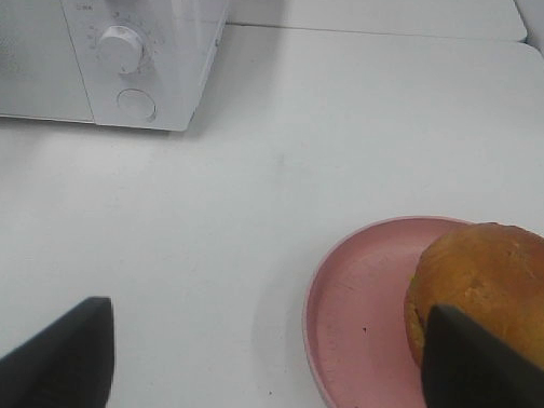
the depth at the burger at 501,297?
approximately 0.299 meters
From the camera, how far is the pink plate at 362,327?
approximately 0.393 meters
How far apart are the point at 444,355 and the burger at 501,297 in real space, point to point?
approximately 0.209 meters
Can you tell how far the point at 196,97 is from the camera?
approximately 0.537 meters
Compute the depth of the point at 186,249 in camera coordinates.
approximately 0.448 meters
